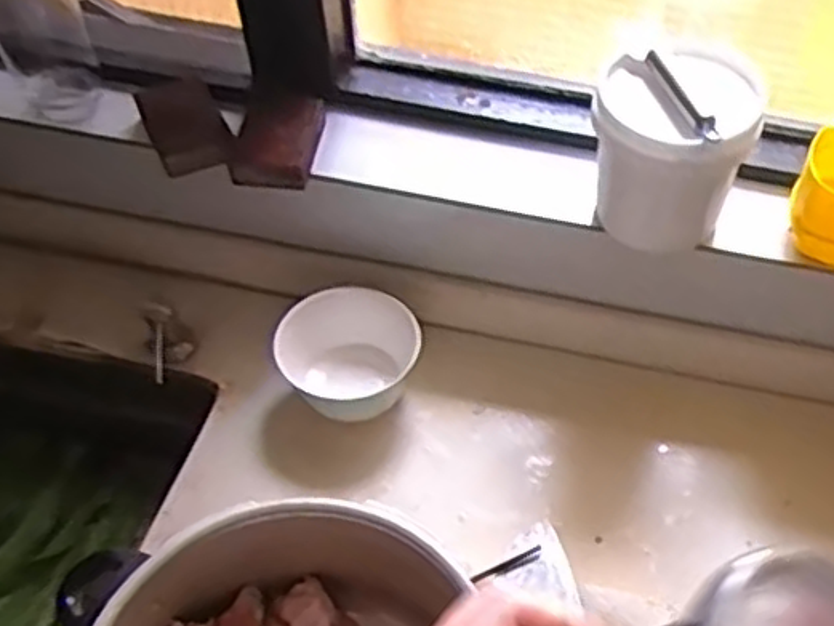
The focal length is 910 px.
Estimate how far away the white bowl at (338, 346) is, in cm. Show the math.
Edge pixels: (271, 350), (421, 350)
Actual size ≈ 13.6 cm
Size in pixels = 421 − 271 = 150 px
Distance from the camera = focal length × actual size ÷ size in pixels = 910 × 13.6 ÷ 150 = 82.5 cm
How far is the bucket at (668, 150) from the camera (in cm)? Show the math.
Edge pixels: (678, 47), (678, 252)
Actual size ≈ 16.7 cm
Size in pixels = 252 − 47 = 205 px
Distance from the camera = focal length × actual size ÷ size in pixels = 910 × 16.7 ÷ 205 = 74.1 cm
